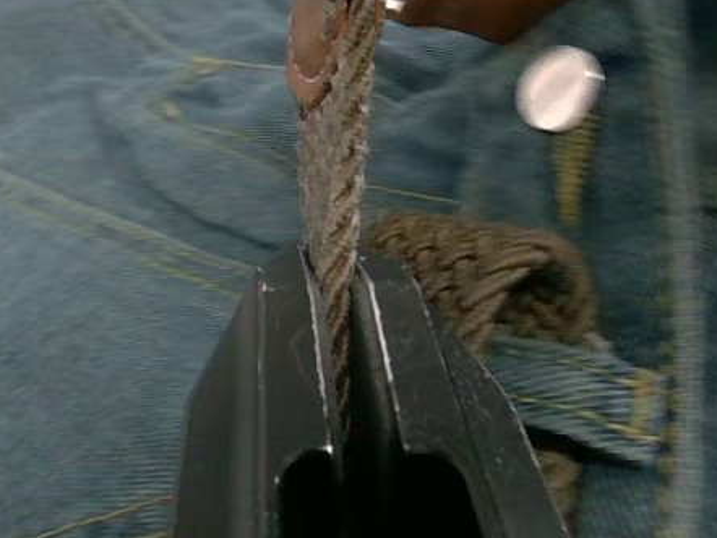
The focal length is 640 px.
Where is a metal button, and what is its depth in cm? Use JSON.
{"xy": [557, 89], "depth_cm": 14.1}
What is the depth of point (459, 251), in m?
0.110
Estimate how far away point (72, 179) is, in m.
0.198
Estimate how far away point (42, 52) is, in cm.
26.6
